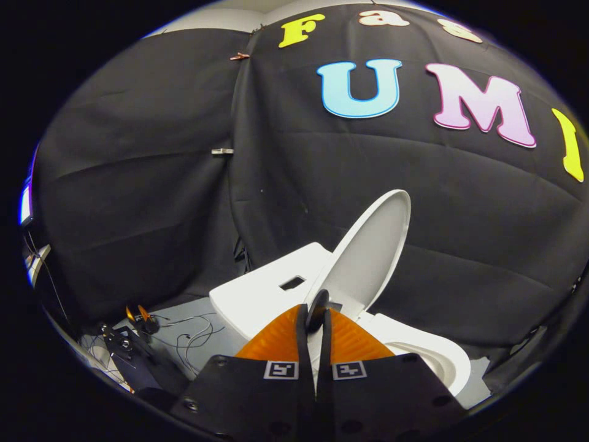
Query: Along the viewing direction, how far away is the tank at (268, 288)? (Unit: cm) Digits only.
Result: 39.7
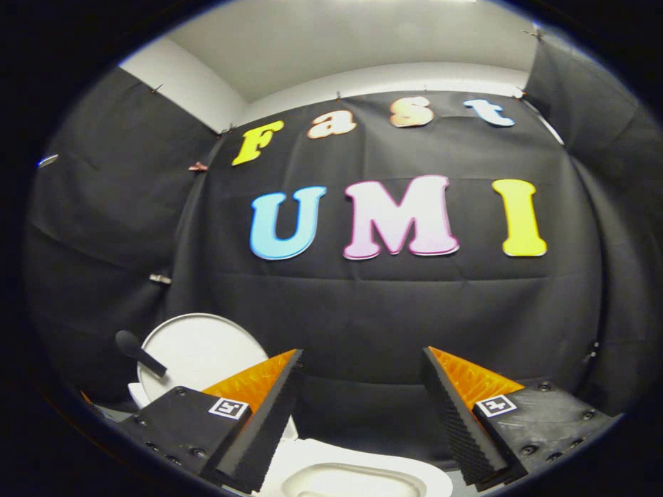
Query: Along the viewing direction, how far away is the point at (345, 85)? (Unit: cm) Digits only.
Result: 146.0
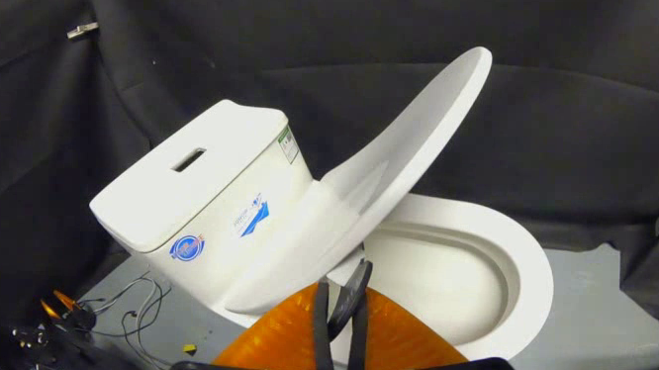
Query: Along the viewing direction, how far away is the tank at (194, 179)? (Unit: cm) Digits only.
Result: 43.4
